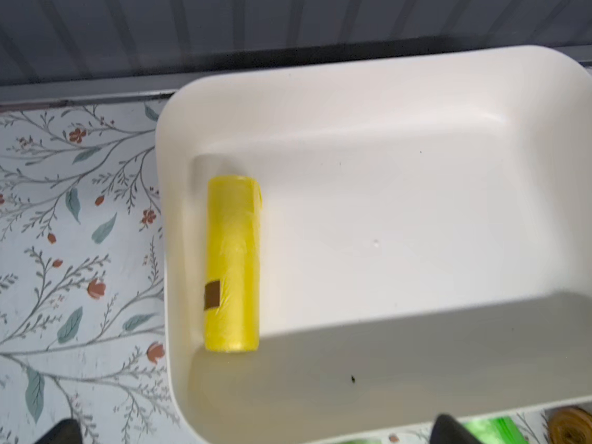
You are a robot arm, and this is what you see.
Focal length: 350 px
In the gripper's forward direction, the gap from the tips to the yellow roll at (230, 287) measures 0.157 metres.
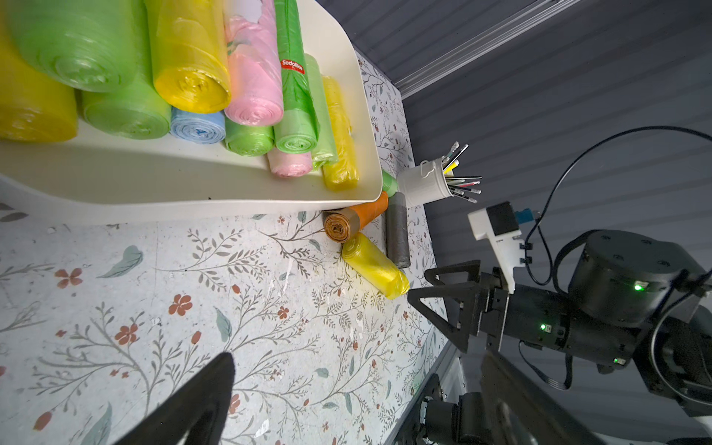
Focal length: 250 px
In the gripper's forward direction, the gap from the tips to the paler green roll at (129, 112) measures 0.119 metres.
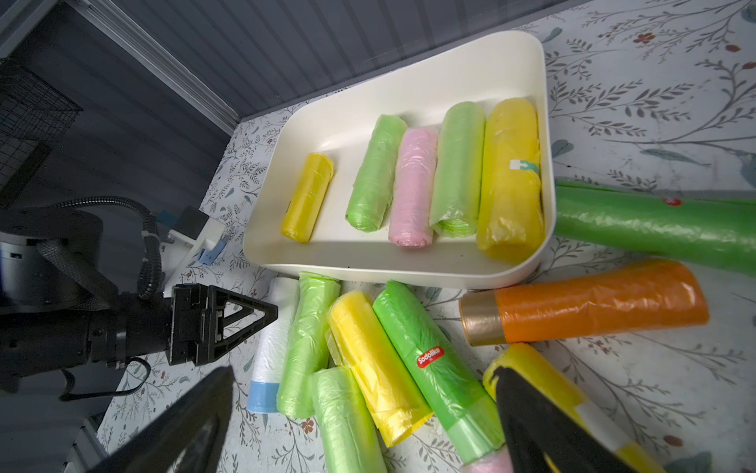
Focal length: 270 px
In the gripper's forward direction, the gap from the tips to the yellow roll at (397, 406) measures 0.076 metres.
